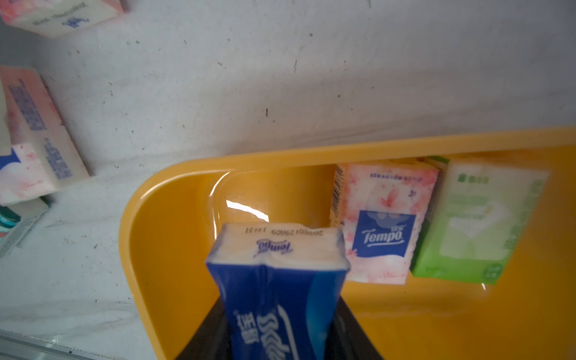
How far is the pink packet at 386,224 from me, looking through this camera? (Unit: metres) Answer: 0.117 metres
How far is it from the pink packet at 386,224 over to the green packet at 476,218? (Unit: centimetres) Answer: 4.8 centimetres
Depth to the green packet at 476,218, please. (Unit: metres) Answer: 0.112 metres
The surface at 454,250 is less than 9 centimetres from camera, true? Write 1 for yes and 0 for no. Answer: 0
